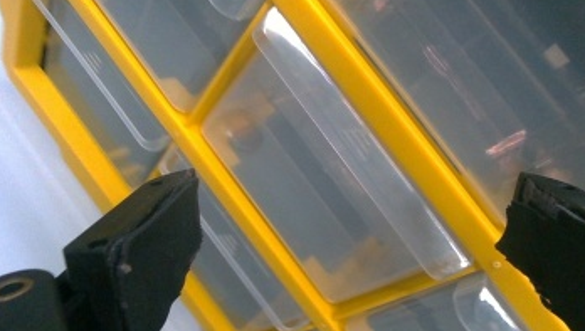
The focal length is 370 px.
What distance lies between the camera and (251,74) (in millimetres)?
157

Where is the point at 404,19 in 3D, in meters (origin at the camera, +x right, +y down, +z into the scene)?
(0.036, -0.047, 0.115)

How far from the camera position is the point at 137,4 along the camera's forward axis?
0.179 metres

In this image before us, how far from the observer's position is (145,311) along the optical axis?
7.3 cm

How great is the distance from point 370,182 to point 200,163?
97 millimetres

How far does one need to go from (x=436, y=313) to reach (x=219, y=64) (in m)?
0.139

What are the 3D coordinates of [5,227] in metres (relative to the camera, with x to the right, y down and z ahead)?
(-0.172, 0.038, 0.230)

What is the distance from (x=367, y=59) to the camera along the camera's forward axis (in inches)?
4.89

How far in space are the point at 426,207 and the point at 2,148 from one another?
0.269 metres

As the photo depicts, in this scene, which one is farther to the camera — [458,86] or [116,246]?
[458,86]

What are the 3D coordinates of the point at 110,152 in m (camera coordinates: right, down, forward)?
(-0.121, -0.009, 0.251)

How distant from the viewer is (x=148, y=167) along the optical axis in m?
0.224

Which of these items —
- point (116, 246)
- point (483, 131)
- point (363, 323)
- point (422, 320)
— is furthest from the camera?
point (363, 323)

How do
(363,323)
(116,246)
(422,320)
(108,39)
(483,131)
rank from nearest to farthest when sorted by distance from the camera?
1. (116,246)
2. (483,131)
3. (422,320)
4. (363,323)
5. (108,39)

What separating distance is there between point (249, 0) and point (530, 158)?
0.108 metres

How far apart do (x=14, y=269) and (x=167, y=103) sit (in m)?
0.138

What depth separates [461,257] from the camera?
12.3 centimetres

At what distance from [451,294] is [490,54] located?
0.289ft

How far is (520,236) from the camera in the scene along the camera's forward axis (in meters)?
0.085

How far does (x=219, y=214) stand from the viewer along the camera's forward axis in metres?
0.193

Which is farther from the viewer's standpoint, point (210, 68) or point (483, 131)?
point (210, 68)

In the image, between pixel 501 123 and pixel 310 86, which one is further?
pixel 310 86

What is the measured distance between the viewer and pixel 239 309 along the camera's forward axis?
23.2 cm
